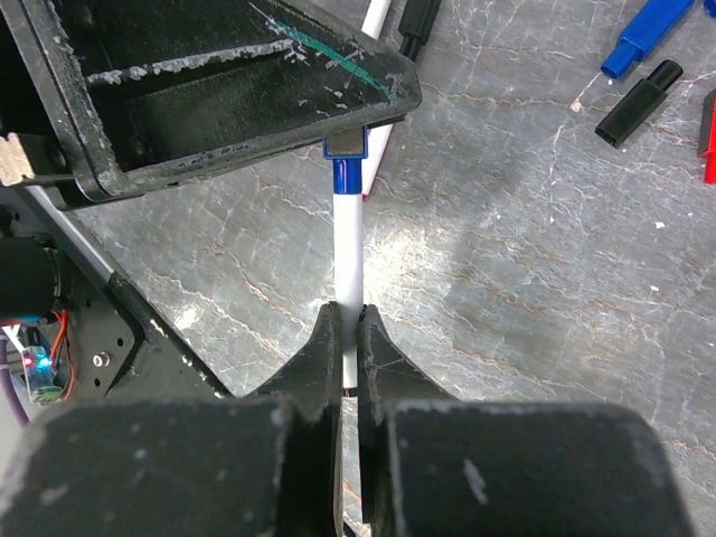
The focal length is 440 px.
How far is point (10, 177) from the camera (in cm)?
8.4
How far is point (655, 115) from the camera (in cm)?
17.5
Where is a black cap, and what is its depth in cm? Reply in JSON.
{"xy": [644, 97], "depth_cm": 16.5}
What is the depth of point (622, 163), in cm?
18.0
